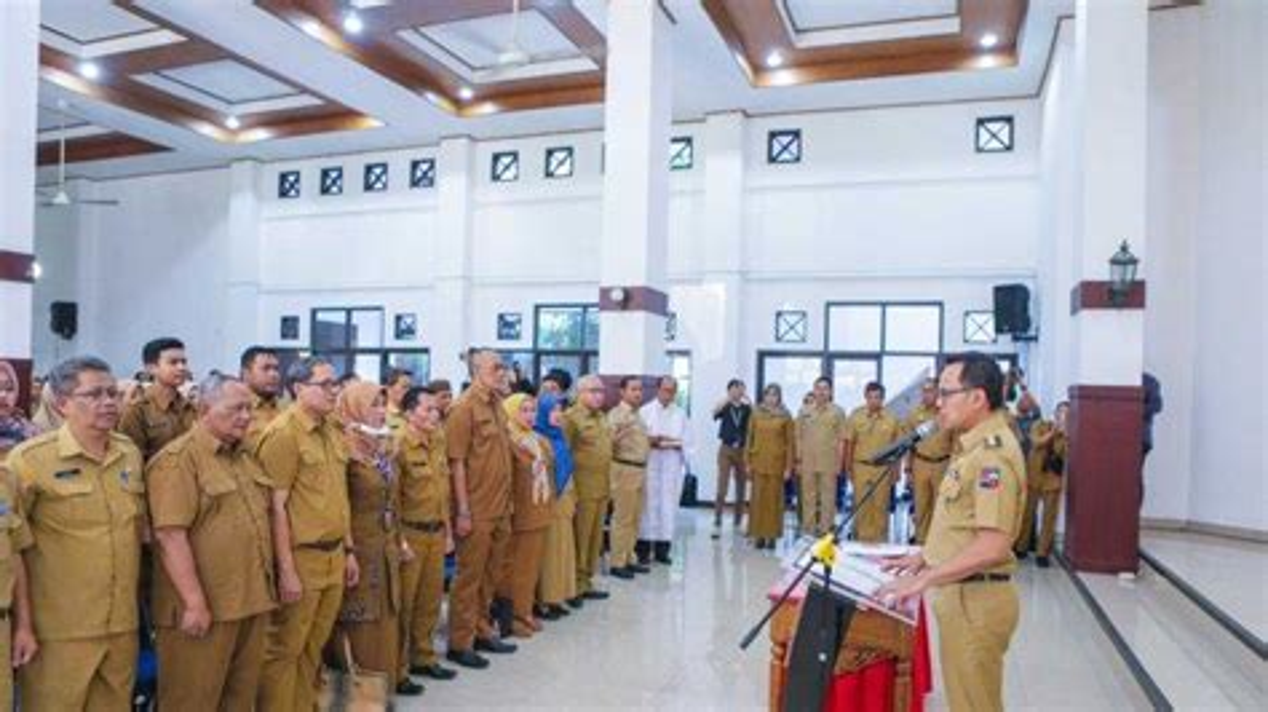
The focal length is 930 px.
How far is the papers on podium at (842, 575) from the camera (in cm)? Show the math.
Edge pixels: (785, 570), (919, 601)
Actual span across the line of sight ≈ 39.2 cm
Apparent span = sqrt((919 - 785)^2 + (601 - 570)^2) = 138 px
Distance = focal length * actual span / apparent span = 930 * 39.2 / 138 = 264.2 cm
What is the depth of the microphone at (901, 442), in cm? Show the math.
Edge pixels: (873, 465), (935, 422)
Actual span across the line of sight ≈ 21.9 cm
Apparent span = sqrt((935 - 873)^2 + (465 - 422)^2) = 75 px
Distance = focal length * actual span / apparent span = 930 * 21.9 / 75 = 271.6 cm
